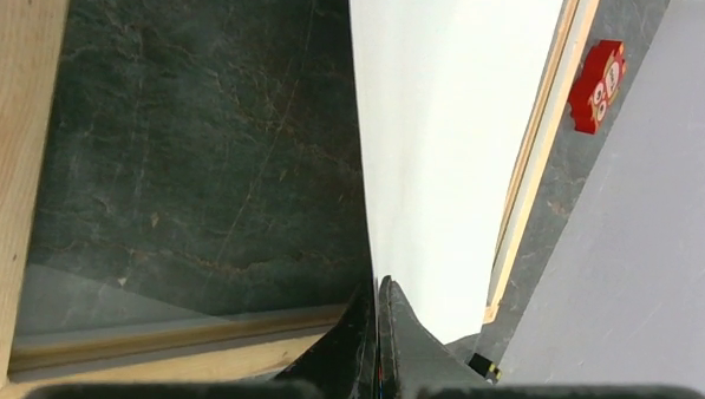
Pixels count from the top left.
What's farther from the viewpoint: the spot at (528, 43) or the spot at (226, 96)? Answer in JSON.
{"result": "spot at (528, 43)"}
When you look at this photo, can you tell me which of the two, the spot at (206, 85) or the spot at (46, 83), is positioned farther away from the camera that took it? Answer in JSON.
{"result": "spot at (206, 85)"}
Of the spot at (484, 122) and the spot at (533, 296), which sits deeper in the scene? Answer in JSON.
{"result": "spot at (533, 296)"}
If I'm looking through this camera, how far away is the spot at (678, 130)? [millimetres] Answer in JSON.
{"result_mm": 517}
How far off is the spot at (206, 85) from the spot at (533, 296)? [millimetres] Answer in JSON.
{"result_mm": 421}
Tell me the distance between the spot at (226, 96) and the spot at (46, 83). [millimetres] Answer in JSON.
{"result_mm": 66}
